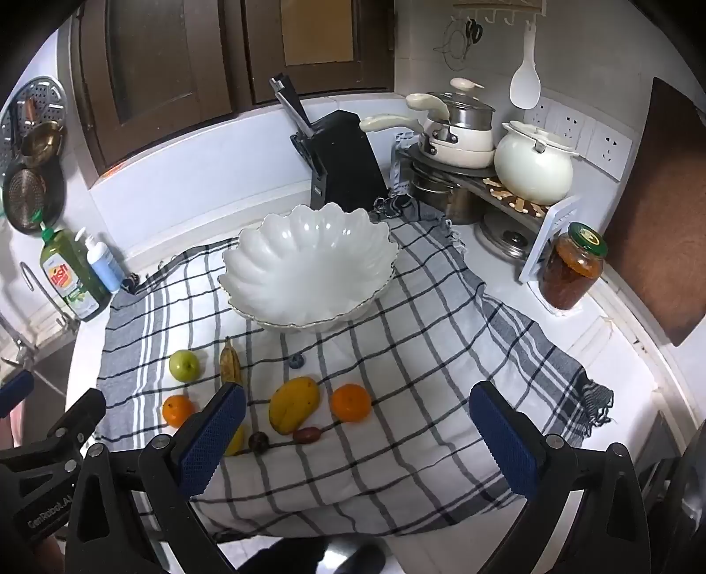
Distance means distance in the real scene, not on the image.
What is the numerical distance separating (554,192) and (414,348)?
0.371 metres

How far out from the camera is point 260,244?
1.559 ft

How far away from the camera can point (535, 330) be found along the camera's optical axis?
35.9cm

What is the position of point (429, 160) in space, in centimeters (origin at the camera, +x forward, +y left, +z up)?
(49.9, -15.1, 30.0)

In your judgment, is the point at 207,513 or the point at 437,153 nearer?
the point at 207,513

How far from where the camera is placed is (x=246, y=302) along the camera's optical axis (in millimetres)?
395

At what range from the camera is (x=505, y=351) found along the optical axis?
355 mm

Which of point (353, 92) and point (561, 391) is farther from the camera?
point (353, 92)

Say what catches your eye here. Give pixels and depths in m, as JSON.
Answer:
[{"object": "scalloped white ceramic bowl", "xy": [309, 270], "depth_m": 0.471}]

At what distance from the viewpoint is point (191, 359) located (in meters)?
0.329

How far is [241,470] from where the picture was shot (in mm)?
263

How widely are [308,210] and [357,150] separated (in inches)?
6.06

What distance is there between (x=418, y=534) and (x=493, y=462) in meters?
0.124

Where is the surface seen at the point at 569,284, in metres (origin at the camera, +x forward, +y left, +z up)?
(0.358, -0.361, 0.033)

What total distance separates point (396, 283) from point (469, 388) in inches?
8.24

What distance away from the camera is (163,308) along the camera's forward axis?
0.433 meters

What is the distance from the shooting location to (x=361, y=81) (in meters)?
0.511

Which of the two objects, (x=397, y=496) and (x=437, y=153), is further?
(x=437, y=153)
